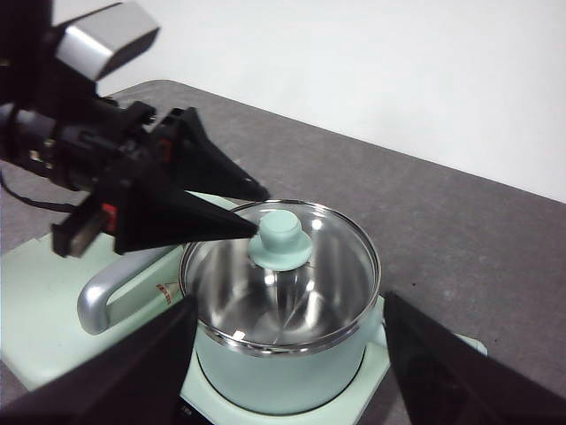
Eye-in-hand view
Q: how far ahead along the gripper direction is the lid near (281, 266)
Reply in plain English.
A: 5.8 inches from the fingertips.
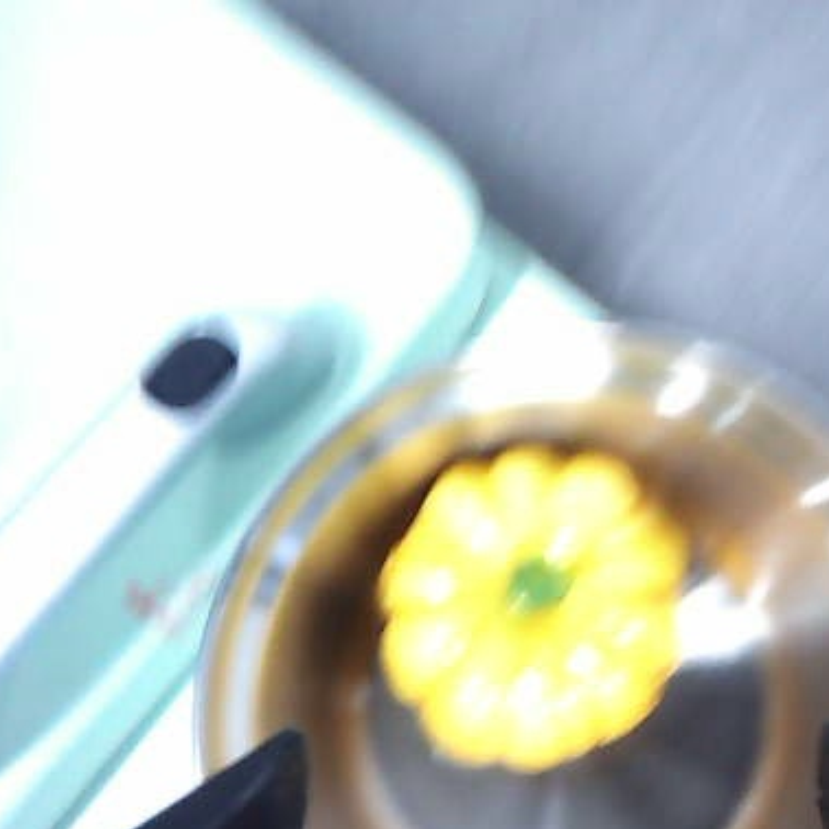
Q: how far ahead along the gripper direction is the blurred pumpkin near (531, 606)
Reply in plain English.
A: 4.2 inches from the fingertips.
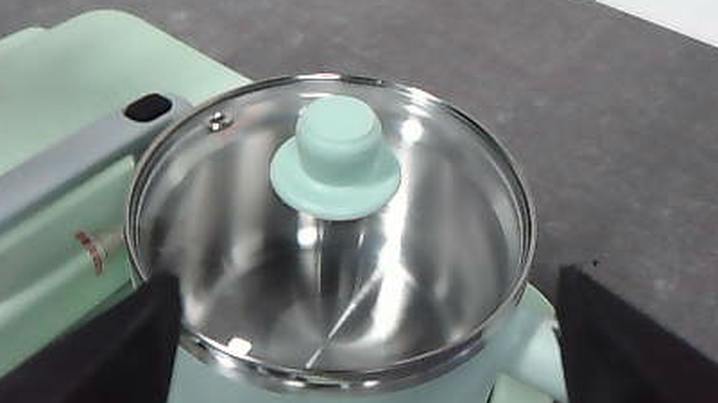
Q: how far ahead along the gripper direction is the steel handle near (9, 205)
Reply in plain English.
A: 7.1 inches from the fingertips.
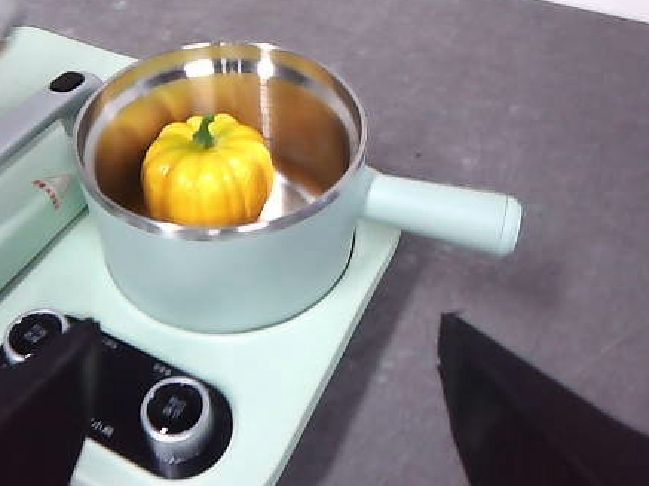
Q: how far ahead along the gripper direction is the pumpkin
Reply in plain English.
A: 10.0 inches from the fingertips.
